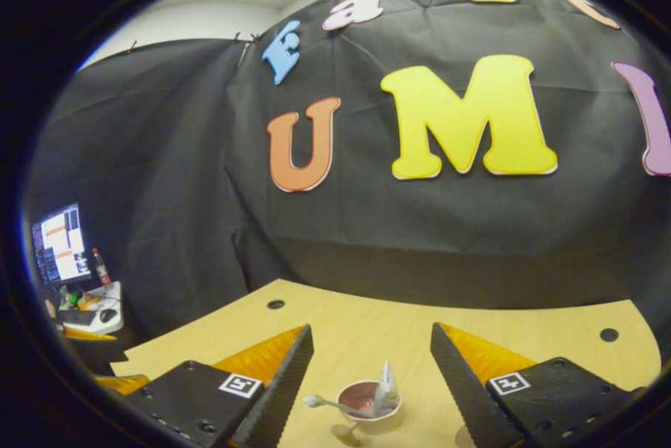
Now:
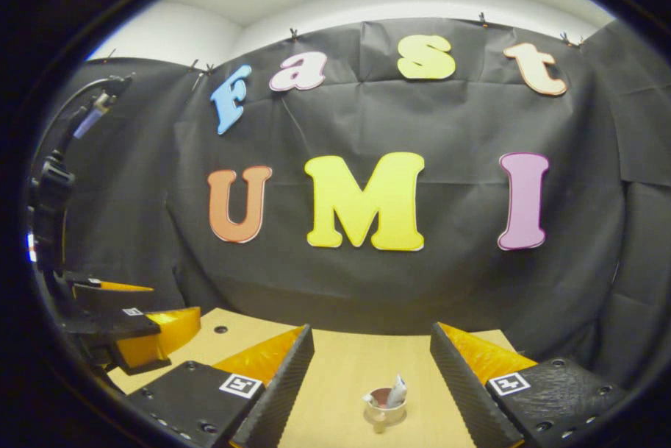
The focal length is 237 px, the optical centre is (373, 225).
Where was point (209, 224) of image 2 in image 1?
[270, 176]
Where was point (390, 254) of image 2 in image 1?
[511, 181]
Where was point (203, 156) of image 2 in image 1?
[260, 109]
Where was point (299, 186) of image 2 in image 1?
[376, 108]
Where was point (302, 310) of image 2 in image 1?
[389, 273]
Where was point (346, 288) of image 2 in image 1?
[453, 238]
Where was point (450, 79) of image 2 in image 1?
[518, 3]
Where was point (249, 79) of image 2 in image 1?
[299, 30]
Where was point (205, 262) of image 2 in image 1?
[265, 222]
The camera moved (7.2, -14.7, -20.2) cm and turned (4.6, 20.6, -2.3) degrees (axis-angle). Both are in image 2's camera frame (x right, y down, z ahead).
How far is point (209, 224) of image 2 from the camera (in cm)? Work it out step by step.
Same point in image 1: (270, 176)
Lens distortion: too large to triangulate
Estimated depth ≈ 78.0 cm
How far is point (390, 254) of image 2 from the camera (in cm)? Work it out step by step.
Same point in image 1: (511, 181)
Lens distortion: too large to triangulate
Estimated depth ≈ 67.6 cm
